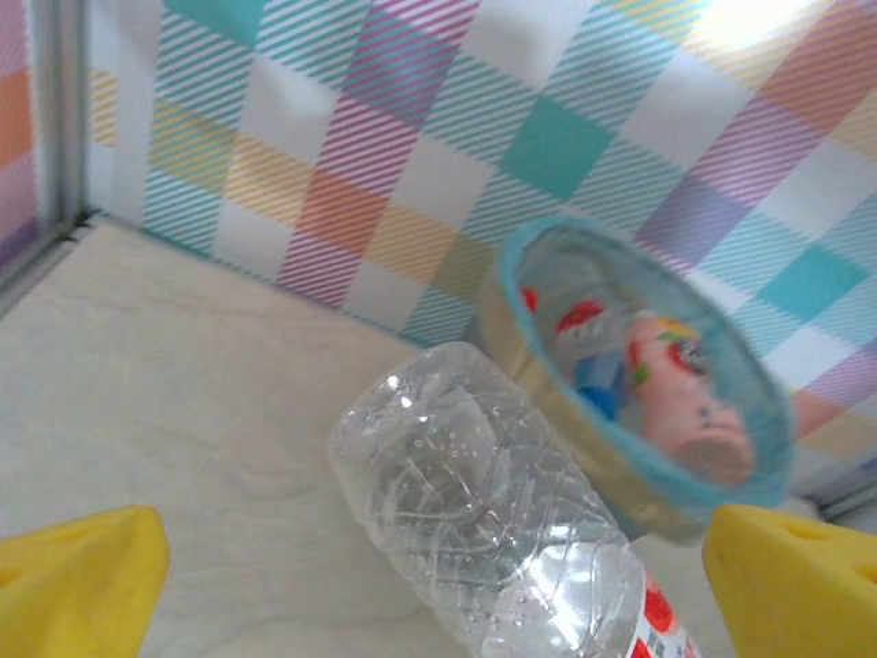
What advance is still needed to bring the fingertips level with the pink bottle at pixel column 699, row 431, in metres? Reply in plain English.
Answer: The approach depth from the fingertips to the pink bottle at pixel column 699, row 431 is about 0.215 m.
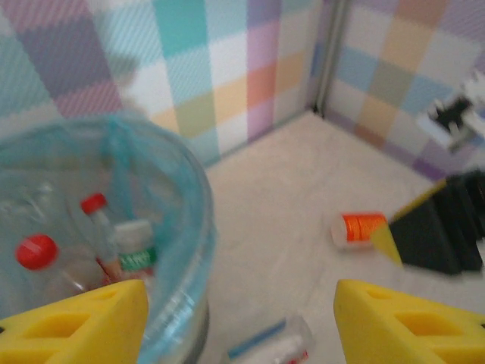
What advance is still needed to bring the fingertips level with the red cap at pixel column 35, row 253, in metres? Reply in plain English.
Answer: The approach depth from the fingertips to the red cap at pixel column 35, row 253 is about 0.137 m.
